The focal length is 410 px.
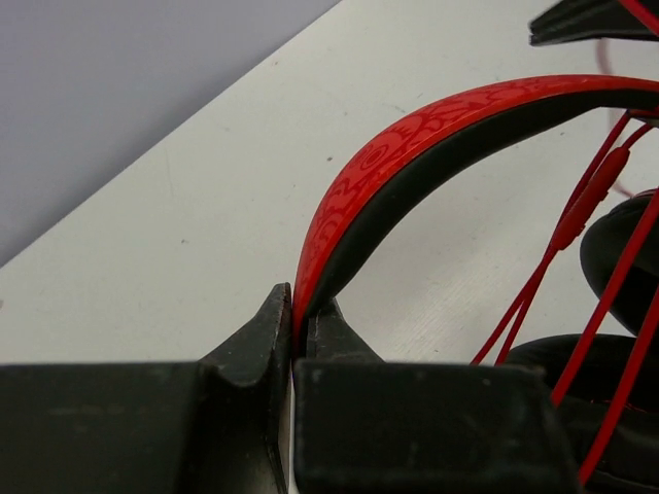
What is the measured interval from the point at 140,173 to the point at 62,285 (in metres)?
0.178

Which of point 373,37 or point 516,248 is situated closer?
point 516,248

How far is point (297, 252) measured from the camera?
0.459 meters

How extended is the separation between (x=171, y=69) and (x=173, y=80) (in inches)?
0.63

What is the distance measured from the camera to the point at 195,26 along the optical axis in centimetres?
51.4

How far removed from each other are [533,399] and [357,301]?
0.391 m

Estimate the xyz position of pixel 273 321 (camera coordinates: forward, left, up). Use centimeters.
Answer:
(10.5, 1.3, -1.8)

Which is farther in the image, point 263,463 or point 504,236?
point 504,236

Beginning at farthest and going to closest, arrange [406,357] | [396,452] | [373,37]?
[373,37] > [406,357] > [396,452]

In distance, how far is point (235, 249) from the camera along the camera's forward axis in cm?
47.8

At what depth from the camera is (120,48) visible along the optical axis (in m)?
0.474

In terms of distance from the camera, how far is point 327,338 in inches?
3.71

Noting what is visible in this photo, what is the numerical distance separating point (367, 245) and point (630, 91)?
0.250ft

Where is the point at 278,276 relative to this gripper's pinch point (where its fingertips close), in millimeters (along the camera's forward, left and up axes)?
(303, 43, -12)

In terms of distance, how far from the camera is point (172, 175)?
54.7cm

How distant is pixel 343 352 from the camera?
0.085 m

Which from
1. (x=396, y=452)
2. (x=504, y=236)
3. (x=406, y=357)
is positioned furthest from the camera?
(x=504, y=236)

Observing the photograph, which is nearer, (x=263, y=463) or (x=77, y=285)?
(x=263, y=463)

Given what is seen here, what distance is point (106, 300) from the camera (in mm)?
485

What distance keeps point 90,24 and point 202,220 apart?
245 millimetres

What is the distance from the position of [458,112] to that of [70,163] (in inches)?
22.05

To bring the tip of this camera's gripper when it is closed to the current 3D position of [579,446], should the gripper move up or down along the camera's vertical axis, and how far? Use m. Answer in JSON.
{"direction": "down", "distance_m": 0.059}

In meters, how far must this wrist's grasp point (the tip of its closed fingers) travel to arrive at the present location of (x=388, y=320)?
0.272

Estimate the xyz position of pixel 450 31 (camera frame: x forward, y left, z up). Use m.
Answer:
(0.558, -0.179, 0.306)

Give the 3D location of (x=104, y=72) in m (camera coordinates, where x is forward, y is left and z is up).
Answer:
(0.477, 0.259, 0.213)

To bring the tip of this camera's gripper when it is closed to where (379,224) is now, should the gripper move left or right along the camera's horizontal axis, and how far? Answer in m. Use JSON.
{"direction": "right", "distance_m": 0.020}

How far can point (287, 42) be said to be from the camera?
61.6cm
